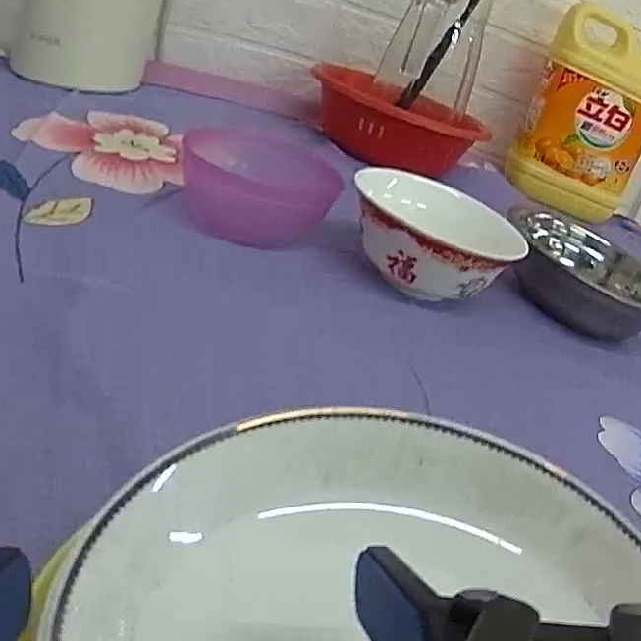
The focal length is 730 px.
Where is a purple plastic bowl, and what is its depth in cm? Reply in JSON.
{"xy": [256, 188], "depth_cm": 39.0}
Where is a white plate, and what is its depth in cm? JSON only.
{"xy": [186, 587], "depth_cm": 15.3}
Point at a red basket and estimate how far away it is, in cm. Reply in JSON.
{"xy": [420, 139], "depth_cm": 61.9}
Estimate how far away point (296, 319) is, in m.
0.37
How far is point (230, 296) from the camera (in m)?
0.37
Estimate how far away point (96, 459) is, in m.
0.25
